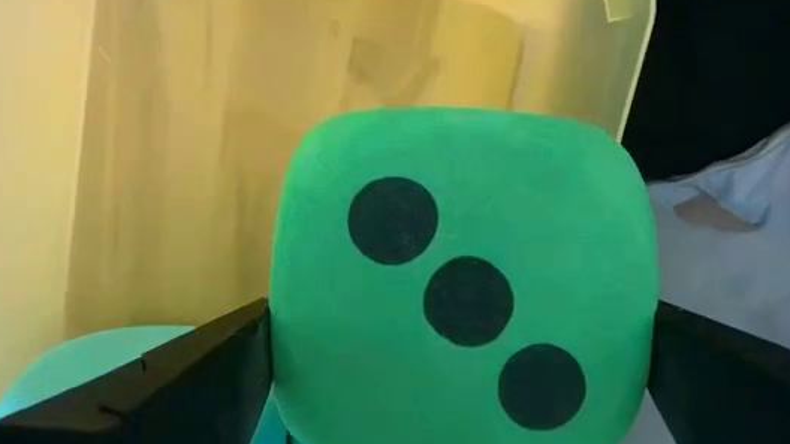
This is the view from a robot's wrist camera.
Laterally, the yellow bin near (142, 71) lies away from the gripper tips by 11.0 centimeters to the left.
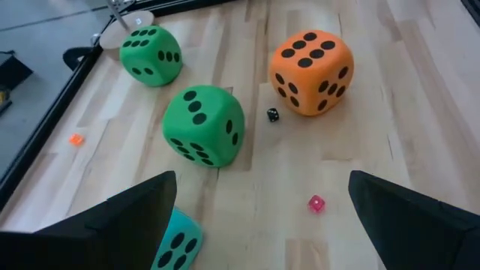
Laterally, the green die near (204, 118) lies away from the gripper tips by 5.3 centimeters to the left.
